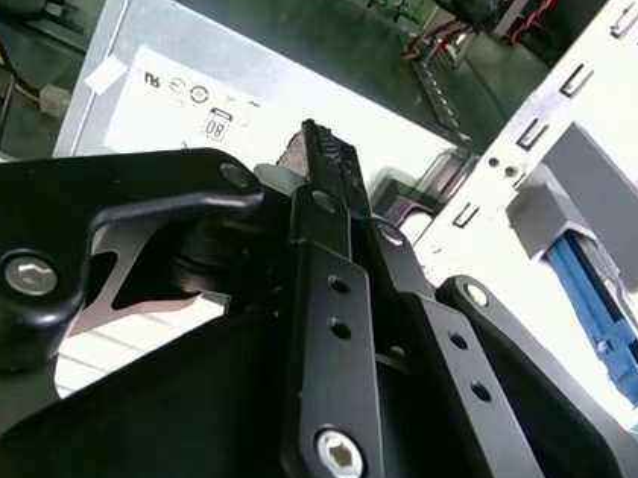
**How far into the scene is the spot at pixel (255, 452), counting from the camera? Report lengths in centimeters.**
It's 7.1 cm away.

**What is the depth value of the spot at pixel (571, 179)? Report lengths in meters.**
Somewhere near 0.366 m.

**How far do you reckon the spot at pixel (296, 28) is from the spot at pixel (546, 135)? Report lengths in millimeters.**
Around 104 mm, point to point.

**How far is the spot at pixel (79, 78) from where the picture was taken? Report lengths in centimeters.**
Roughly 20.4 cm from the viewpoint.

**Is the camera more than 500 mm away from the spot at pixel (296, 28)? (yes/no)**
no

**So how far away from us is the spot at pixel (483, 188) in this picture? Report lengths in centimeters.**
Approximately 21.9 cm.

